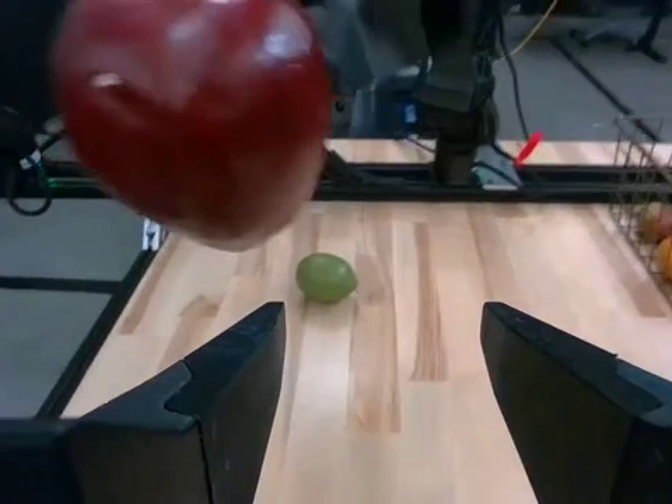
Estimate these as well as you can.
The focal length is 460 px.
For a viewer looking at a mirror reflection of this photo, which item sits on the right-hand side, the small green fruit at (325, 277) or the apple at (193, 114)?
a) the small green fruit
b) the apple
=> b)
Suppose the apple at (193, 114) moved straight down the image without any sideways drift. Would it end up in the right half of the frame?
a) yes
b) no
=> b)
If an ultrasonic sensor beside the lens pinged both, which echo would return last: the apple at (193, 114) or the small green fruit at (325, 277)?
a) the small green fruit
b) the apple
=> a)
If the rule is 'grab the small green fruit at (325, 277) unless it is closer to the camera than the apple at (193, 114)', should the small green fruit at (325, 277) be grabbed?
a) yes
b) no
=> a)
Treating the picture as a map oriented with south at the top, which is further south: the small green fruit at (325, 277) or the apple at (193, 114)?
a) the apple
b) the small green fruit
=> a)
